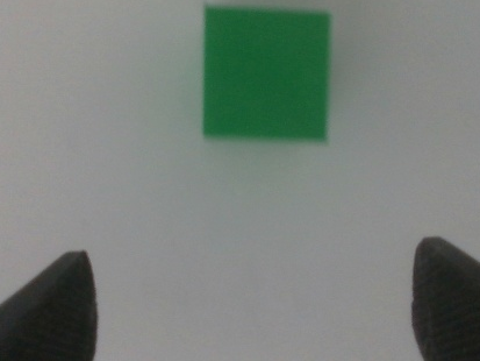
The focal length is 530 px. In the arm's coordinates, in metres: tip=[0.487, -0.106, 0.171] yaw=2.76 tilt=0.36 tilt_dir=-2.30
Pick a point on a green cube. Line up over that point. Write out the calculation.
Green cube: at (265, 72)
Where the gripper would land: (215, 210)
Offset right in the picture ≈ 0.016 m
Offset up in the picture ≈ 0.059 m
Picture right, in the arm's axes = (cos(yaw), sin(yaw)) = (cos(2.76), sin(2.76)) = (-0.928, 0.372)
Picture up, in the arm's axes = (-sin(yaw), cos(yaw)) = (-0.372, -0.928)
Move = offset right × picture right + offset up × picture up = 0.016 × (-0.928, 0.372) + 0.059 × (-0.372, -0.928) = (-0.037, -0.049) m
Goal = tip + move = (0.487, -0.106) + (-0.037, -0.049) = (0.450, -0.155) m
Distance to move = √((-0.037)² + (-0.049)²) = 0.061 m
Lined up already (within 0.02 m)? 0.061 ≥ 0.02, so no
